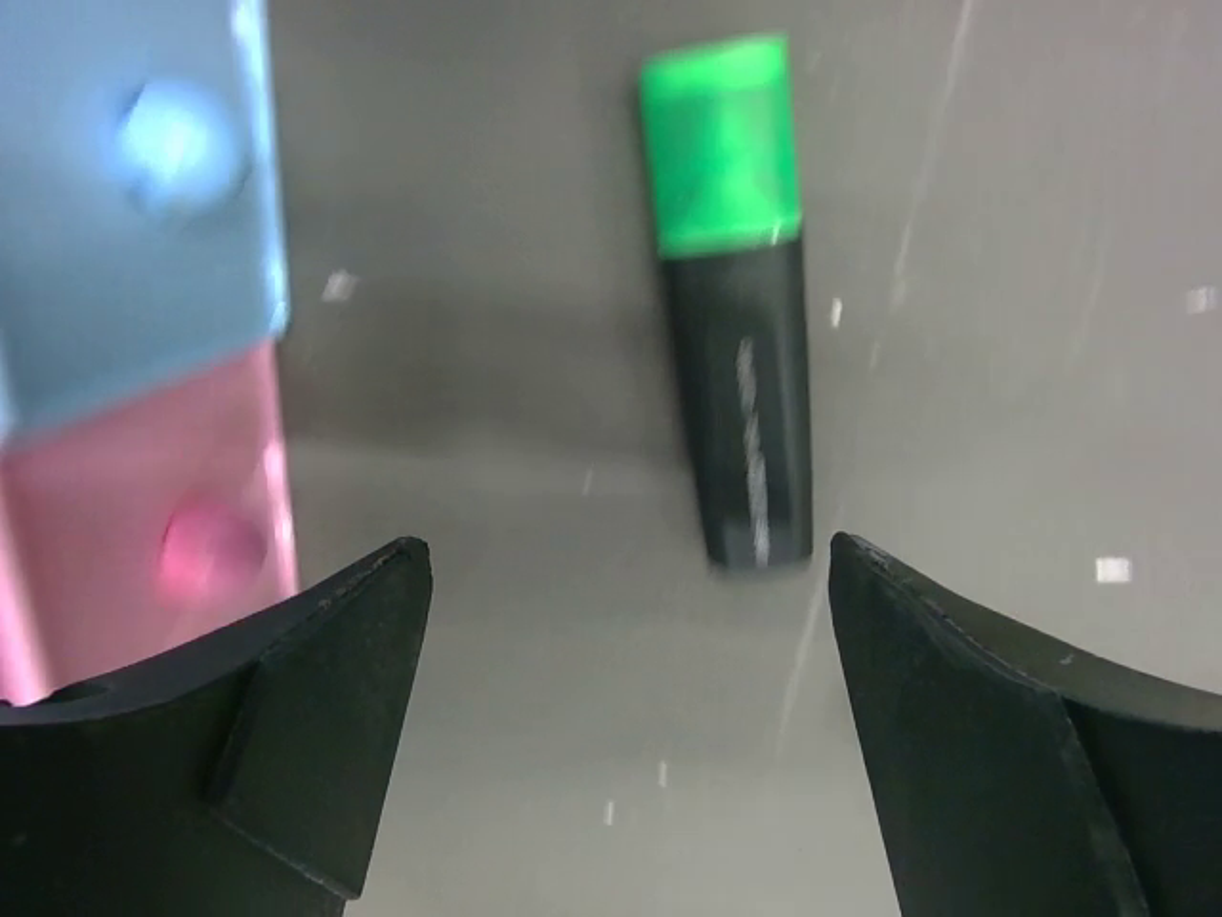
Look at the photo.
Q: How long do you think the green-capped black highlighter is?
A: It comes to about 102mm.
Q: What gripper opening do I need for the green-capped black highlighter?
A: About 28mm across.
